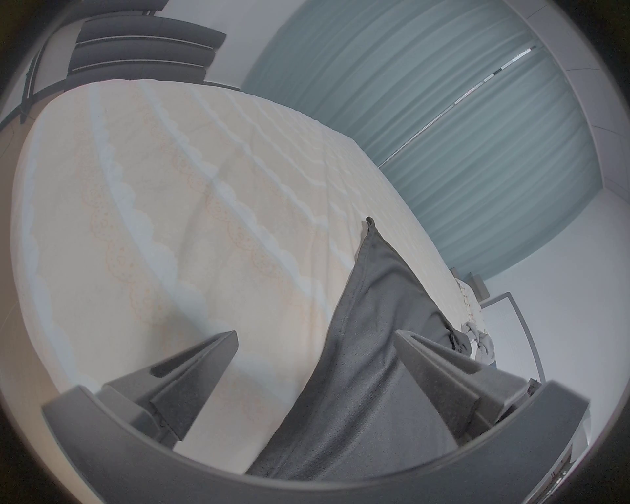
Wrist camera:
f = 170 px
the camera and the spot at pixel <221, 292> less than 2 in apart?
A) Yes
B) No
B)
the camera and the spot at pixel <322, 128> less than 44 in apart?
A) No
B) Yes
B)
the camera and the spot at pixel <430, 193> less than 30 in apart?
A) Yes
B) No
B)
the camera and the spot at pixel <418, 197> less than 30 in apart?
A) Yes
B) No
B)
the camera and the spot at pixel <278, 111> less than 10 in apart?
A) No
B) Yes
A)
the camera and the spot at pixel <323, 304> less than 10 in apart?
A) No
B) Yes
B)
